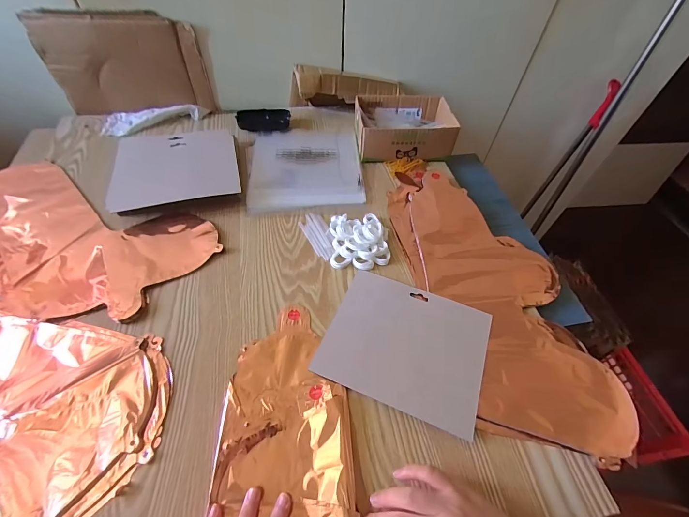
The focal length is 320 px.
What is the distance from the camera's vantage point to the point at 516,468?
1.088 feet

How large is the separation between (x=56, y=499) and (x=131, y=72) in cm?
72.8

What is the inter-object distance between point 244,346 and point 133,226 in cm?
29.8

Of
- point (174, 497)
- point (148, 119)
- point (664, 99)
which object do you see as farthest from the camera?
point (664, 99)

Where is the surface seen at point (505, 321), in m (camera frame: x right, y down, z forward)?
(0.215, 0.085, 0.429)

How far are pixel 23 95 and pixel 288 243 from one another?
114.5 cm

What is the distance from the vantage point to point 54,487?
301 millimetres

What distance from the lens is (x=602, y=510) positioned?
1.016 ft

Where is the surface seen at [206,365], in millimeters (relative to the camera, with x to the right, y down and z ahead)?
(-165, 129, 385)

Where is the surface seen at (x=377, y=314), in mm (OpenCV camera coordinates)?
(45, 76, 433)

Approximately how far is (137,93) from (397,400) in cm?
79.6

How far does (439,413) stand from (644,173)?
2132 millimetres

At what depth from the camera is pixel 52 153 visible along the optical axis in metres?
0.622

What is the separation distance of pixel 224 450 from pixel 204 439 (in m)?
0.027

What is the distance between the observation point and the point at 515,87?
849 millimetres

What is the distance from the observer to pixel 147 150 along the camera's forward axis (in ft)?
1.887

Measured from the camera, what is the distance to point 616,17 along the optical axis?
73.0 centimetres

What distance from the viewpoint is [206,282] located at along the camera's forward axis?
1.494 feet

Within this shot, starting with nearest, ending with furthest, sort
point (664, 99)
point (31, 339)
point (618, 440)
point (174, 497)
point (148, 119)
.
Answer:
point (174, 497) < point (618, 440) < point (31, 339) < point (148, 119) < point (664, 99)

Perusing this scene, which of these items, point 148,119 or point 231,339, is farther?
point 148,119

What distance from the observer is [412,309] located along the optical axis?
437mm

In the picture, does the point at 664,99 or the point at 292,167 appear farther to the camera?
the point at 664,99
